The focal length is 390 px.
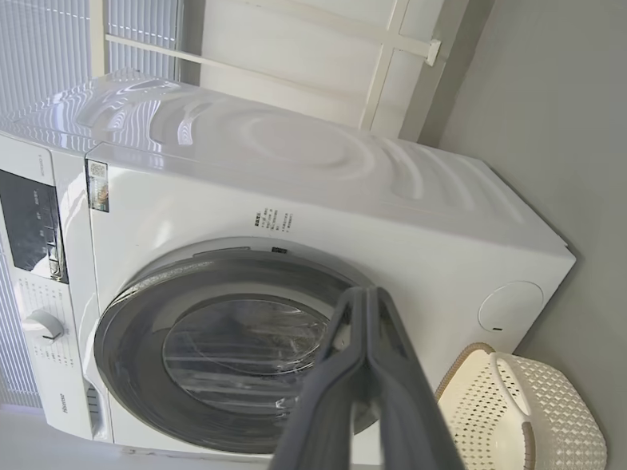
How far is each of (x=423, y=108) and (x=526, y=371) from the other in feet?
2.898

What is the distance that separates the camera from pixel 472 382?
637 mm

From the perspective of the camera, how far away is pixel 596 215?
1.756 ft

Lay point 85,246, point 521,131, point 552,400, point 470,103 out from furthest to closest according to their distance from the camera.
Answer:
point 470,103
point 521,131
point 85,246
point 552,400

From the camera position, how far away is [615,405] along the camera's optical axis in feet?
1.484

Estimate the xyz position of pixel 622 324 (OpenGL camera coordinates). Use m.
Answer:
(0.397, -0.116, -0.466)

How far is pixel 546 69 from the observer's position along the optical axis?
0.718 meters

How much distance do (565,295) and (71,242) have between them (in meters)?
0.686

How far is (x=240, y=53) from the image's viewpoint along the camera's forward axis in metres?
1.134

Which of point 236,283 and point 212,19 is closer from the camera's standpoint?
point 236,283

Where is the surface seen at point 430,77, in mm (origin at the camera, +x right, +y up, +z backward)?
(347, 473, -1145)

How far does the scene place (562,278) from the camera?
55.0 cm

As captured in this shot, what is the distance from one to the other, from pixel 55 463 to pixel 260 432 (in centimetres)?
153.2

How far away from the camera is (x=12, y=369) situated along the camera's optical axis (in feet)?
5.904

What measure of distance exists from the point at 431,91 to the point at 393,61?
0.162 metres

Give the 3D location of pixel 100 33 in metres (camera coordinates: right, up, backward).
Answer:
(-0.515, 0.488, -0.990)

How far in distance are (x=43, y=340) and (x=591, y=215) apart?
805 mm

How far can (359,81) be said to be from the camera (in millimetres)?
1177

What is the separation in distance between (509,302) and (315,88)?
0.866m

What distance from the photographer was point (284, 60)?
1.145 meters

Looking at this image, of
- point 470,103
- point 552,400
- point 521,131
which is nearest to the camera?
point 552,400

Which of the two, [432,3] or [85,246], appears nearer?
[85,246]

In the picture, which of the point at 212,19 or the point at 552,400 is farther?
the point at 212,19
